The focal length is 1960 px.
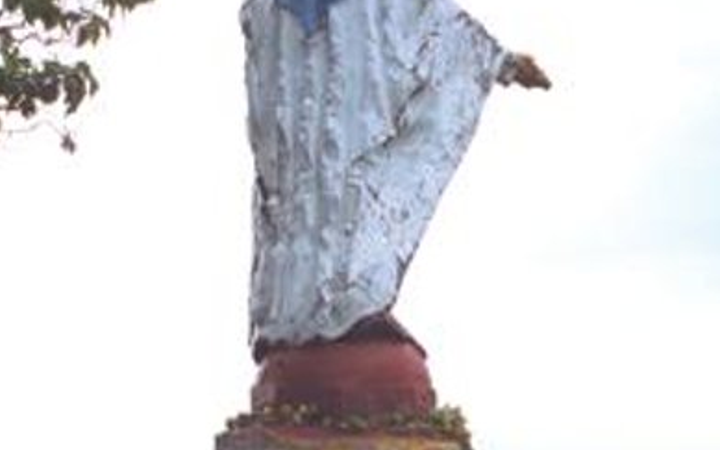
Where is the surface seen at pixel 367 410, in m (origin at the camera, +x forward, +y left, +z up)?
(6.43, -0.02, -0.61)

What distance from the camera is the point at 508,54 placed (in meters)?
6.81

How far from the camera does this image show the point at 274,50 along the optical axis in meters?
6.86

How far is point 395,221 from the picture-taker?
654cm

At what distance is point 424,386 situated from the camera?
6.58 metres

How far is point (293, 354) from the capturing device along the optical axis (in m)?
6.53

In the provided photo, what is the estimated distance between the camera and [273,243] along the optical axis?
6.74 metres

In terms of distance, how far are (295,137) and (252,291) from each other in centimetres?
56

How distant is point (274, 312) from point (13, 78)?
3924mm

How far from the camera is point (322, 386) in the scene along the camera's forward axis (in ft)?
21.2

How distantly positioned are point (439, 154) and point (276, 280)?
2.28 feet

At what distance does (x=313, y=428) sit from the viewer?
638 centimetres

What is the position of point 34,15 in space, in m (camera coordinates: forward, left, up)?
(10.19, 1.64, 1.05)

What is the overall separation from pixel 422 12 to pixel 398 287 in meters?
0.95

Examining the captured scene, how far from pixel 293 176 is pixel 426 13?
717 millimetres

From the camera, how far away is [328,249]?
650 cm

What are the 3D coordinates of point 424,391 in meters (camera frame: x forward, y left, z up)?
(6.56, -0.22, -0.56)

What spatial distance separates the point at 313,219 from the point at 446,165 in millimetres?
496
